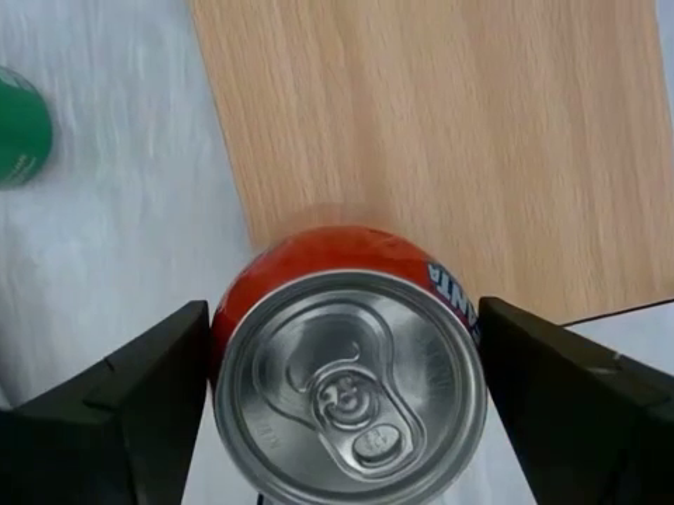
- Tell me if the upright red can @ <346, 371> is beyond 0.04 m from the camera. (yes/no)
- Yes
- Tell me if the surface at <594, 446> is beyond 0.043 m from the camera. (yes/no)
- Yes
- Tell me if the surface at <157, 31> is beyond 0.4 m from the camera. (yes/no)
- No
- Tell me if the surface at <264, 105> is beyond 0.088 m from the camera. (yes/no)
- Yes
